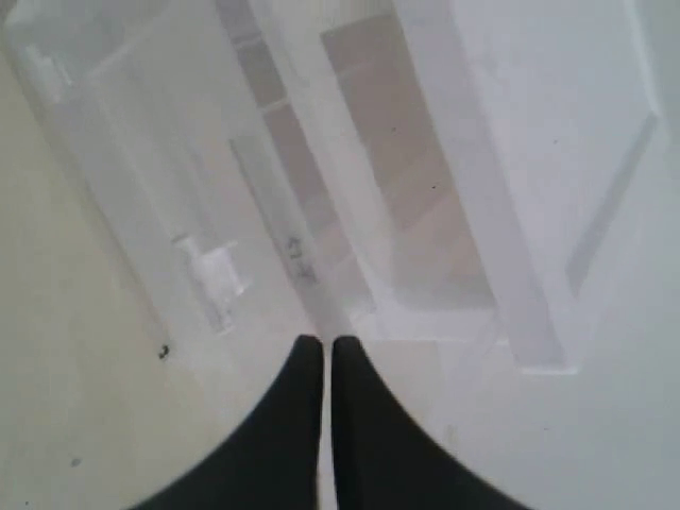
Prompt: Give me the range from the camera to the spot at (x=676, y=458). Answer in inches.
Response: Approximately 12.6 inches.

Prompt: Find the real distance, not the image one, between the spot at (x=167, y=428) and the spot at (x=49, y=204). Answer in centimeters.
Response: Approximately 13.9 centimeters.

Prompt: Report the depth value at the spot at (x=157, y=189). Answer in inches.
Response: Approximately 12.4 inches.

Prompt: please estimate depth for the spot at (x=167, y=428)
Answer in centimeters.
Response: Approximately 30.0 centimeters.

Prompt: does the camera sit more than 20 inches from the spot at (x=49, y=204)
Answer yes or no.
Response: No.

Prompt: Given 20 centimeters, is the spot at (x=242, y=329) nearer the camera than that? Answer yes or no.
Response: No.

